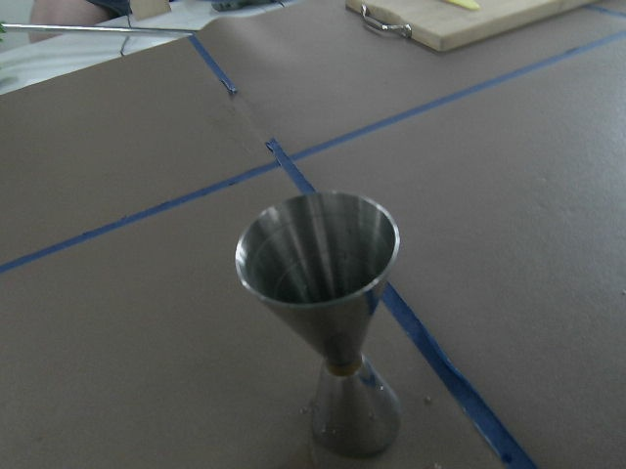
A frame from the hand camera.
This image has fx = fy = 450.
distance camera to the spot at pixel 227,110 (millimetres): 461
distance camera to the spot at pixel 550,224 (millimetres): 278
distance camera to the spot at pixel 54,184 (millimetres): 414
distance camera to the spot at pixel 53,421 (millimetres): 238
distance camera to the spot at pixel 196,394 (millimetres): 235
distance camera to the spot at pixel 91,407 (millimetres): 240
